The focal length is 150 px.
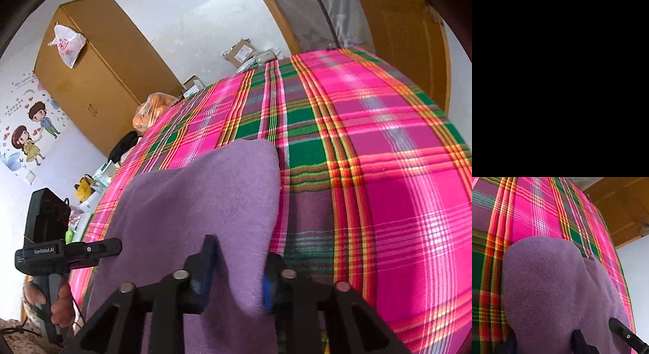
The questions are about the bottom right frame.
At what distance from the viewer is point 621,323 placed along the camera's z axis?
0.199m

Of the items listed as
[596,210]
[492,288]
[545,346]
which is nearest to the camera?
[545,346]

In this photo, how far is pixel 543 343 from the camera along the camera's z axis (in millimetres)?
93

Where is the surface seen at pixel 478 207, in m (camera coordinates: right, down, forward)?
(-0.090, -0.072, 0.140)

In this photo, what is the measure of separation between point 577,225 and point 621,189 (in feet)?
4.735

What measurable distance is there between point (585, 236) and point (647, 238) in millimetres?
1217

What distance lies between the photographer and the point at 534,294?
107 mm

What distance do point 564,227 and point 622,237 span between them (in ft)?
3.499

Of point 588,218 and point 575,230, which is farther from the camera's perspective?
point 588,218

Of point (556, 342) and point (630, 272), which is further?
point (630, 272)

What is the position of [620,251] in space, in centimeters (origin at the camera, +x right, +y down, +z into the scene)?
(61.5, -16.6, 141.7)

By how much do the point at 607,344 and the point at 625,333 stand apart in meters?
0.038

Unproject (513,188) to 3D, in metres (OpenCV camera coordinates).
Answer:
(-0.073, -0.131, 0.209)

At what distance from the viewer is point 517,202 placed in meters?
0.200

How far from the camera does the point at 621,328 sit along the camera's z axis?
192 millimetres

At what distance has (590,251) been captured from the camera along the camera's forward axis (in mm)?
322

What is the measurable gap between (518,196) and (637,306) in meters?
1.297

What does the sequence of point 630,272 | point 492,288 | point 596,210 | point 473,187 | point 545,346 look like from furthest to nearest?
point 630,272 → point 596,210 → point 473,187 → point 492,288 → point 545,346

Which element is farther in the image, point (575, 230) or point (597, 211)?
point (597, 211)

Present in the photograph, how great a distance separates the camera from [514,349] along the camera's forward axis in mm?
89

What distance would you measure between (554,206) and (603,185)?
5.483 feet

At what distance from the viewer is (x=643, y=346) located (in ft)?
0.514

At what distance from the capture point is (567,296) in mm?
120
